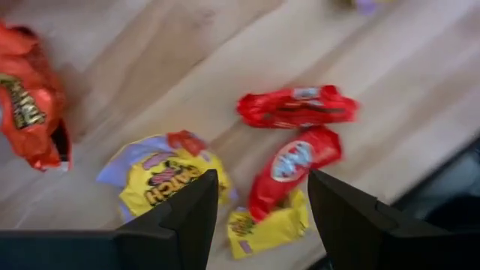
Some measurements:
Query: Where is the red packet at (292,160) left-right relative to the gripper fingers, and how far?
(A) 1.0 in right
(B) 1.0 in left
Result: A
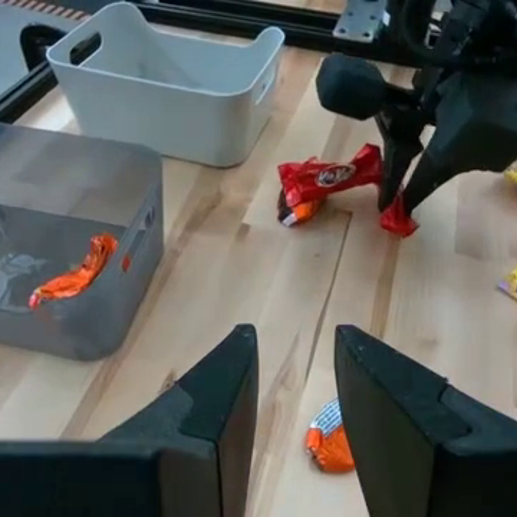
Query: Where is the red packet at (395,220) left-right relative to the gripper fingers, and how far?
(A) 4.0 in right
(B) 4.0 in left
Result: A
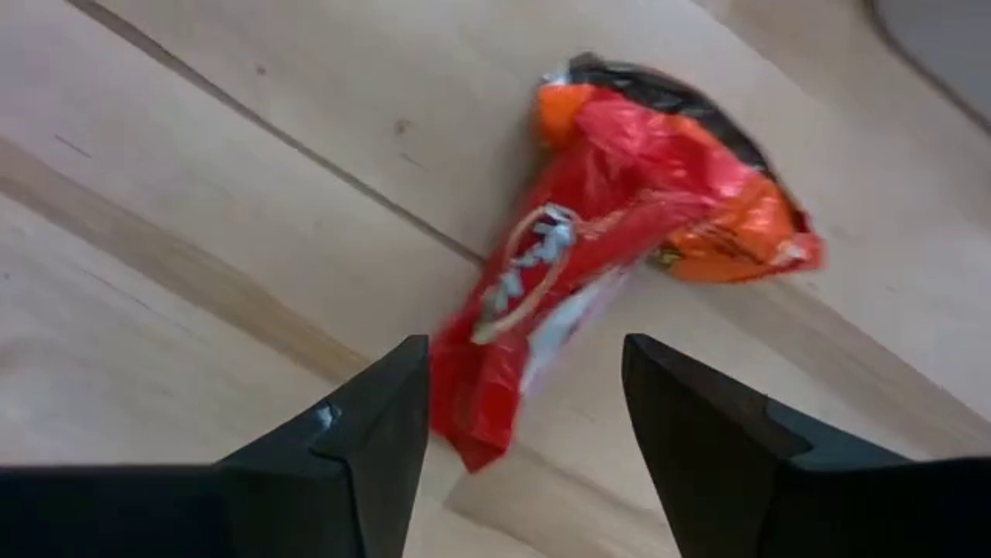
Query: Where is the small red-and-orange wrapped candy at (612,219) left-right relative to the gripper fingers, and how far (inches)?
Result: 0.5 in right.
